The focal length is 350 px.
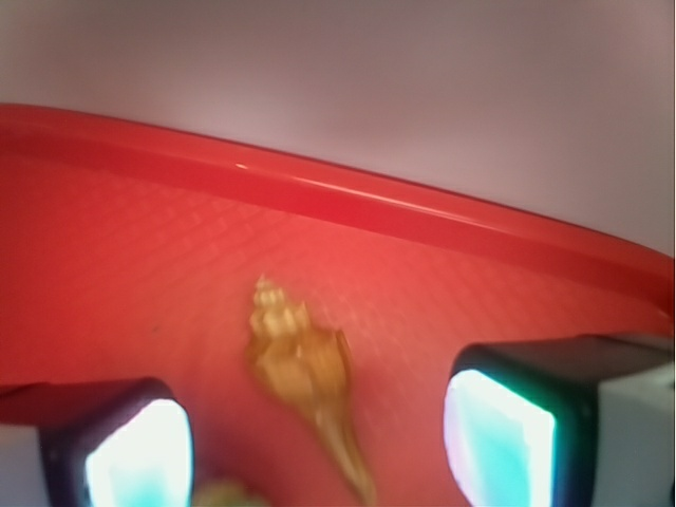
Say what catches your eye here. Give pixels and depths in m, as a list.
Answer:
- shell (303,370): 0.124 m

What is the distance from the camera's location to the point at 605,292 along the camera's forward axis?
15.4 cm

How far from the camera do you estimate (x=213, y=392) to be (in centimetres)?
12.7

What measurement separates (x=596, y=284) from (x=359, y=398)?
0.402 feet

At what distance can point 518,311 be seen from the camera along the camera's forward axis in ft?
0.48

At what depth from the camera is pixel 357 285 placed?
14.5 centimetres

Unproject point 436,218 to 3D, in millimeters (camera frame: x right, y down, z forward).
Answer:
(49, -17, 147)

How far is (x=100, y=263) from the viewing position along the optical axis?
139mm

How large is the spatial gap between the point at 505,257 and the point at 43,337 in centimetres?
19.4

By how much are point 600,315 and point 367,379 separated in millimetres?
113

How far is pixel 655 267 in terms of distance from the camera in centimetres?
14.9

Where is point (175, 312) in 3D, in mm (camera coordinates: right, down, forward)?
(-57, 21, 136)

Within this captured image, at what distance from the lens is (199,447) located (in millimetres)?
121

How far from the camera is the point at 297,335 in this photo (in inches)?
5.18

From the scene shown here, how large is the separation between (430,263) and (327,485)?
0.312ft
